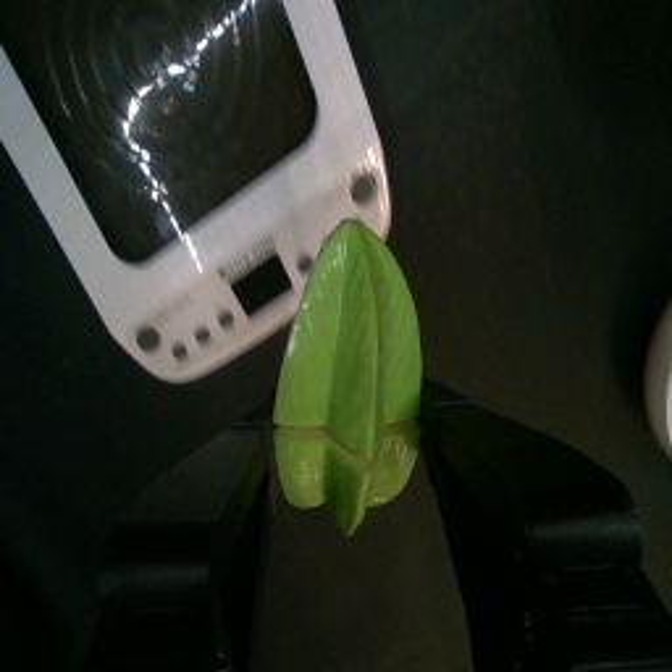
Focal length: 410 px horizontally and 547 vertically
Does the white rounded-corner rectangular toy stove at 185,185 sit beyond the 0.3 meters mark from the camera? Answer yes or no. no
Does the spot at pixel 536,292 sit beyond the 0.4 meters mark from the camera? Answer yes or no. no
Does the spot at pixel 528,195 sit beyond the 0.09 meters mark from the camera? Answer yes or no. yes
Does the spot at pixel 27,122 sit beyond the 0.35 meters mark from the camera? Answer yes or no. no
Does the spot at pixel 337,602 sit beyond the 0.2 meters mark from the camera? Answer yes or no. yes
Does the spot at pixel 284,80 sit beyond the 0.35 meters mark from the camera? Answer yes or no. no
What distance is the spot at pixel 308,135 from the camera at? Report lengths in metres. Relative to the camera, the spot at pixel 308,135 sits at a depth of 0.195 meters.
need distance the spot at pixel 528,195 to the white rounded-corner rectangular toy stove at 185,185
Report lengths in metres. From the spot at pixel 528,195 to the white rounded-corner rectangular toy stove at 185,185 it is 0.184 meters.
